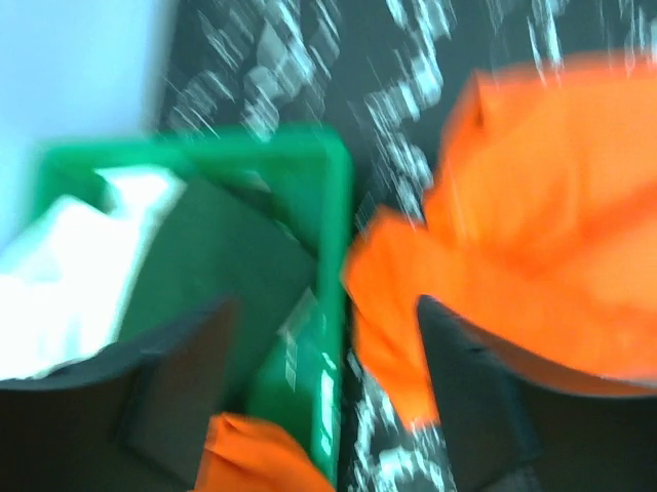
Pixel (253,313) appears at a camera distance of 29 centimetres.
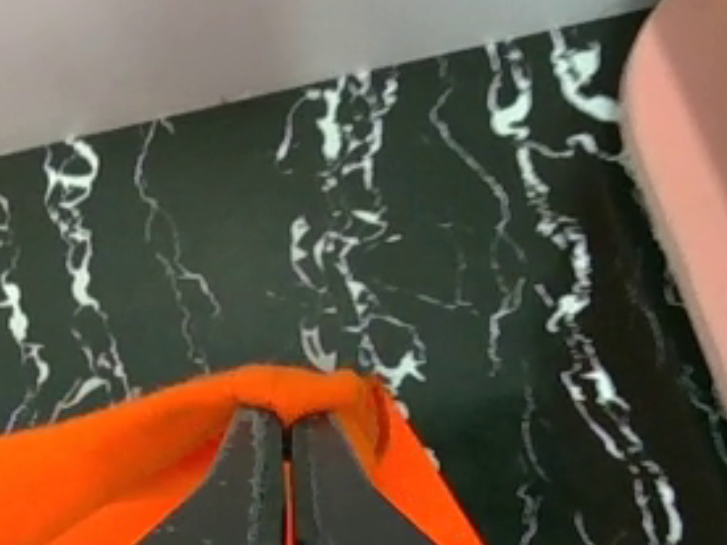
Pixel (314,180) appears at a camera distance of 50 centimetres.
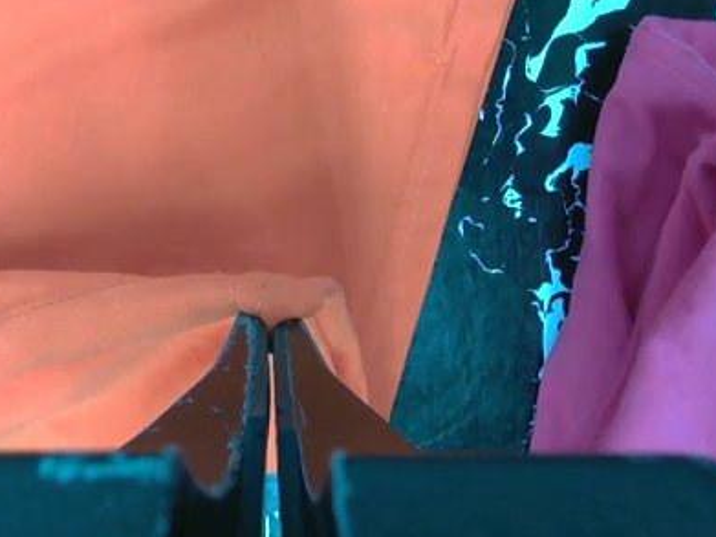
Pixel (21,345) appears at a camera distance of 19 centimetres.
